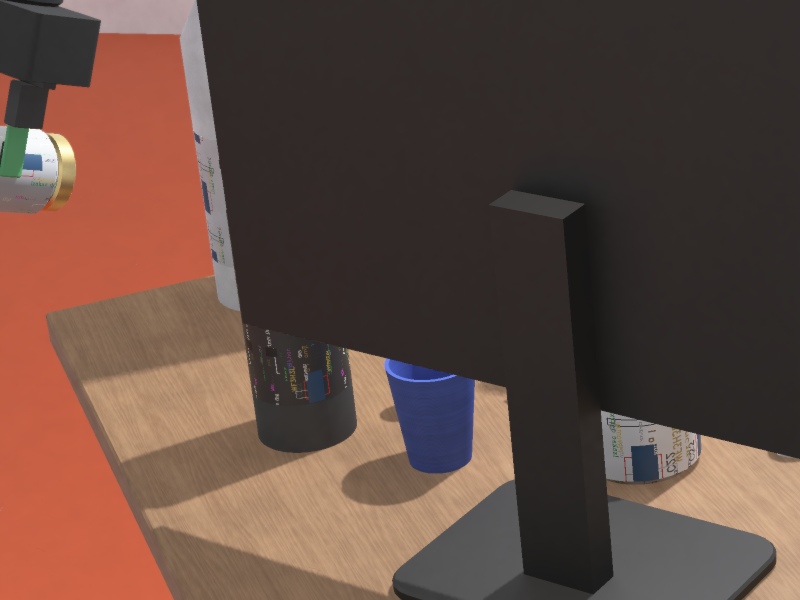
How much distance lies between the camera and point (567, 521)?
1.657m

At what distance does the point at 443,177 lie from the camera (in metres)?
1.635

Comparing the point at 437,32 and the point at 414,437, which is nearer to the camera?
the point at 437,32

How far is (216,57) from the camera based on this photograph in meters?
1.713

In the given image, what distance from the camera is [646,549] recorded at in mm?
1713

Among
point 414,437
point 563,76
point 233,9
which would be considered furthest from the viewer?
point 414,437

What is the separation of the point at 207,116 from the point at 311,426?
1.015 ft

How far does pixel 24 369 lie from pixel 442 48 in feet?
8.649

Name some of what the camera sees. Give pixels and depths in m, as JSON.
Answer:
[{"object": "jar", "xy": [40, 175], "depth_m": 1.832}]

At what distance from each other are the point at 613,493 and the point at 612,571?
127 millimetres

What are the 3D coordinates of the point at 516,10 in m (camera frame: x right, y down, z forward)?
(0.071, -0.175, 1.543)

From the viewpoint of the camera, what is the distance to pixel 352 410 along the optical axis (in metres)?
1.920

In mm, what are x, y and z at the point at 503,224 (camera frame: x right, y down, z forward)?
(64, -47, 1584)

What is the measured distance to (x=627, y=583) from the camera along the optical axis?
167.8 centimetres

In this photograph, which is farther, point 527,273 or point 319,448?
point 319,448

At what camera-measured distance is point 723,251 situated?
152.4 cm

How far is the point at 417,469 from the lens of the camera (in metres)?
1.862

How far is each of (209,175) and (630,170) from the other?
627mm
